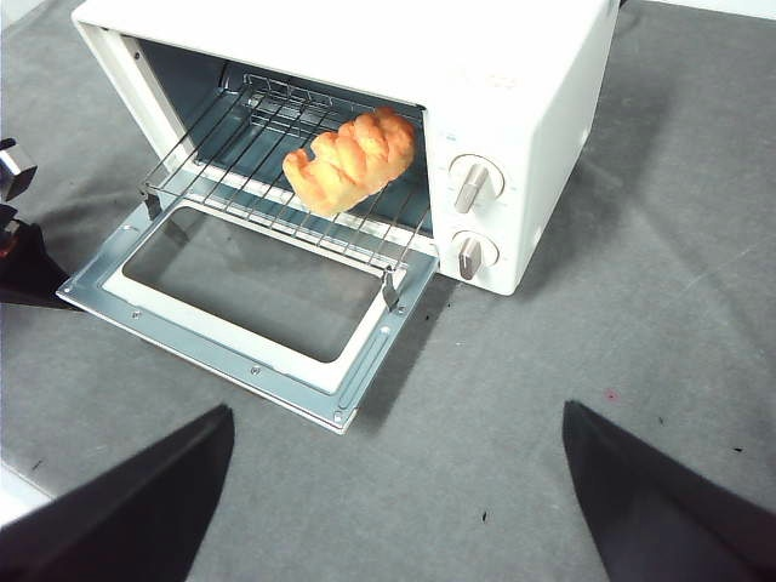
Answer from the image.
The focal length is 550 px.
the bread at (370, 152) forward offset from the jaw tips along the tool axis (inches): 13.0
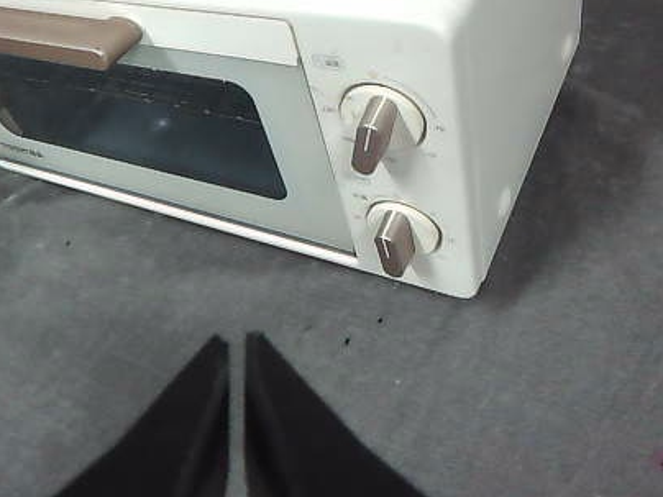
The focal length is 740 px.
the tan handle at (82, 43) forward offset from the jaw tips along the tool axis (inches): 8.9
